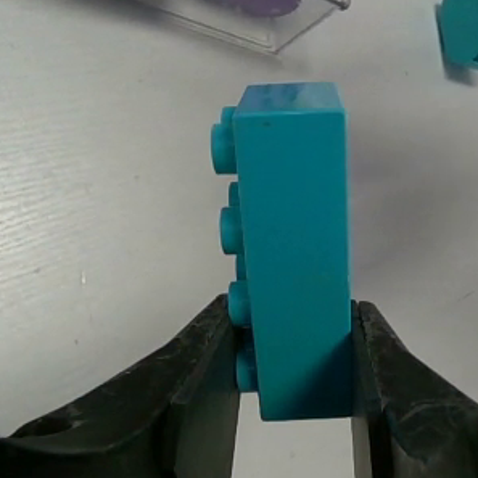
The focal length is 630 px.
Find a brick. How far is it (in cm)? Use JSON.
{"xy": [293, 245], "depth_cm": 11.5}
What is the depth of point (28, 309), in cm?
26.4
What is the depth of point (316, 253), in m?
0.116
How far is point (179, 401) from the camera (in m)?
0.084
